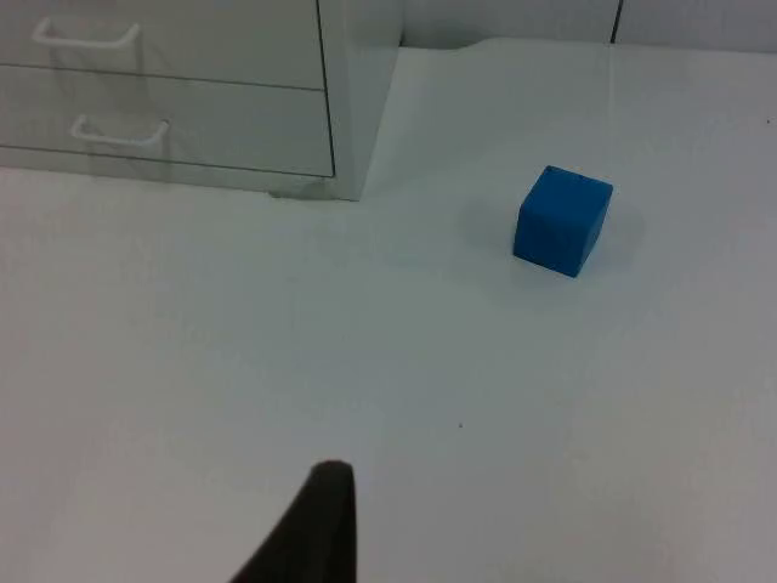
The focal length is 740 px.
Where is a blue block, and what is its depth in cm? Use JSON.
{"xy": [561, 219], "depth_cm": 48.8}
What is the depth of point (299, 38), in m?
0.479
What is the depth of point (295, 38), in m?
0.480
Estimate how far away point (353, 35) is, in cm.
50.2
